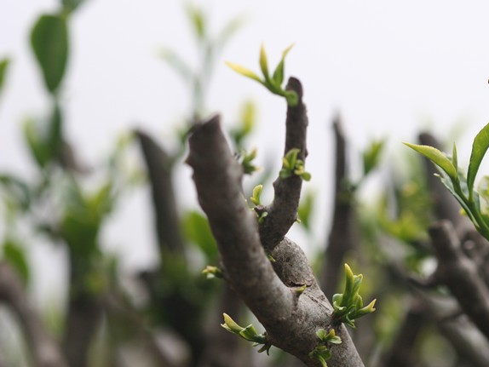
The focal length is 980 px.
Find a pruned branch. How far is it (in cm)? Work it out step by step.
Position in the image: (339, 216)
Edges: (329, 298), (339, 119)
Span in the image = √((339 − 329)² + (298 − 119)²) = 179 px
True span ≈ 10.6 cm
Distance = focal length × true span / span in the image = 980 × 10.6 / 179 = 58.0 cm
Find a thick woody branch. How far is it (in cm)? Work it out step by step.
Position in the image: (234, 223)
Edges: (197, 124), (270, 317)
Span in the image = √((270 − 197)² + (317 − 124)²) = 206 px
True span ≈ 6.0 cm
Distance = focal length × true span / span in the image = 980 × 6.0 / 206 = 28.5 cm
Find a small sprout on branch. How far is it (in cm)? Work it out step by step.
Position in the image: (267, 77)
Edges: (227, 61), (297, 95)
Span in the image = √((297 − 227)² + (95 − 61)²) = 78 px
True span ≈ 2.7 cm
Distance = focal length × true span / span in the image = 980 × 2.7 / 78 = 33.9 cm
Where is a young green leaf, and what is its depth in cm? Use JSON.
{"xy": [486, 142], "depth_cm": 35.0}
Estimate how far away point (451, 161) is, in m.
0.363
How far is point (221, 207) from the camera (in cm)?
28.0
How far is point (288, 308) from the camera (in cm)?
31.3
